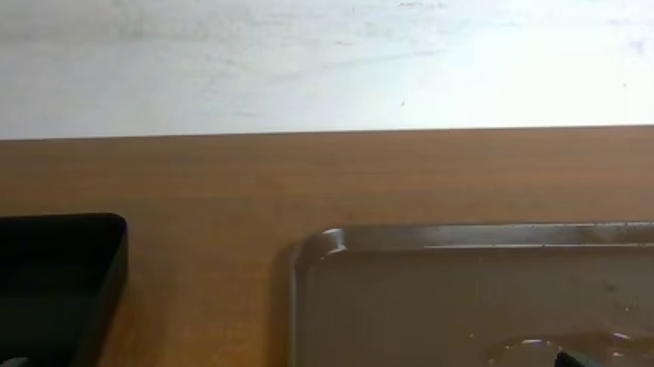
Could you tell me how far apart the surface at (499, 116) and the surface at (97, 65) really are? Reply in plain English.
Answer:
The Euclidean distance from the surface at (499, 116) to the surface at (97, 65) measures 0.477 m.
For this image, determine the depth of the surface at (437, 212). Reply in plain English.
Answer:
From the lens, the surface at (437, 212) is about 0.474 m away.
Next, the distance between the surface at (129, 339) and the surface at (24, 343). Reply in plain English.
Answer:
In the real scene, the surface at (129, 339) and the surface at (24, 343) are separated by 0.067 m, point to point.
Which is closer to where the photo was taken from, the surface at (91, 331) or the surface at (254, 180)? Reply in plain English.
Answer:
Of the surface at (91, 331) and the surface at (254, 180), the camera is closer to the surface at (91, 331).
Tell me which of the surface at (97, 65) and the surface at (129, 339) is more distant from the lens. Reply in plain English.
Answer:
In this photo, of the surface at (97, 65) and the surface at (129, 339), the more distant one is the surface at (97, 65).
